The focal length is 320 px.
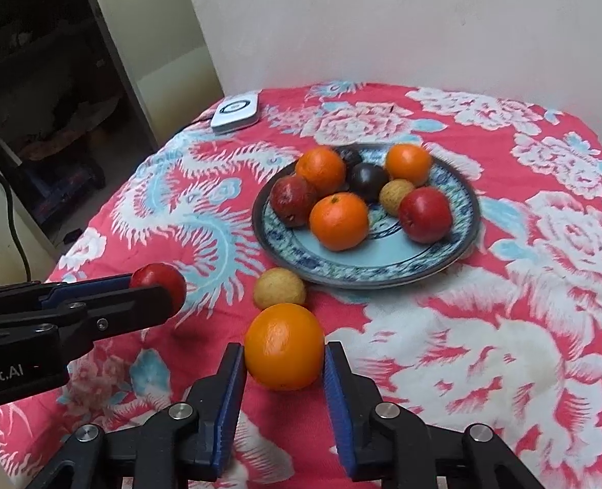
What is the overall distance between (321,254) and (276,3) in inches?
14.85

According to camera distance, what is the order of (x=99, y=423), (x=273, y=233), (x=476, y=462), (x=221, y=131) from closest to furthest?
(x=476, y=462) → (x=99, y=423) → (x=273, y=233) → (x=221, y=131)

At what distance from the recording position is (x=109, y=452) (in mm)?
56

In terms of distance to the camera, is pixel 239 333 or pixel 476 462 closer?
pixel 476 462

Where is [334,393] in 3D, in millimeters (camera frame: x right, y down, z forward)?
(11, 46, 89)

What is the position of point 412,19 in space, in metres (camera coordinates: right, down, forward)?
(0.143, -0.288, 0.306)

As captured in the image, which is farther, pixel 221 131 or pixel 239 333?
pixel 221 131

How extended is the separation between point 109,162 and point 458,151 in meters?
2.196

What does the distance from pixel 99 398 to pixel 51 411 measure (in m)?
0.049

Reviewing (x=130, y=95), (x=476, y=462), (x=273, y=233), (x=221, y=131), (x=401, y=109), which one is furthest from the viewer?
(x=130, y=95)

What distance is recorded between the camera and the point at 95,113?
2.249 meters

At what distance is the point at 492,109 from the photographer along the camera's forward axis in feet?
1.006

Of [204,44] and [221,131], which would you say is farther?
[204,44]

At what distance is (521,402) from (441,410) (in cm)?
4.0

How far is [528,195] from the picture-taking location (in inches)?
7.63

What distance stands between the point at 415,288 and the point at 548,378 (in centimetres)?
8.7

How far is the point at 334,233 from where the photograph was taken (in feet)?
0.555

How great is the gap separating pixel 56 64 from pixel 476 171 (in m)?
3.479

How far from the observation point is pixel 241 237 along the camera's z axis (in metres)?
0.214

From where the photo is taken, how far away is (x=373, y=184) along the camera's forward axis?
19.8 centimetres

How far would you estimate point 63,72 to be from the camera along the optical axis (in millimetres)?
2072

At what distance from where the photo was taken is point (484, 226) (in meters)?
0.179

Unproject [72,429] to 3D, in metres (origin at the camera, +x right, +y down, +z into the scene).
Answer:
(-0.136, 0.108, 0.126)
